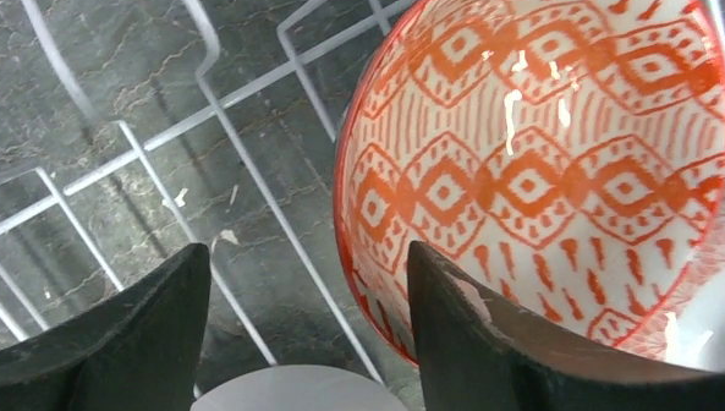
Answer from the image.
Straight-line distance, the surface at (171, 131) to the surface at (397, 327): 11 centimeters.
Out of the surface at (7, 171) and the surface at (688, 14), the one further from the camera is the surface at (7, 171).
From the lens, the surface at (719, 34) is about 23 centimeters away.
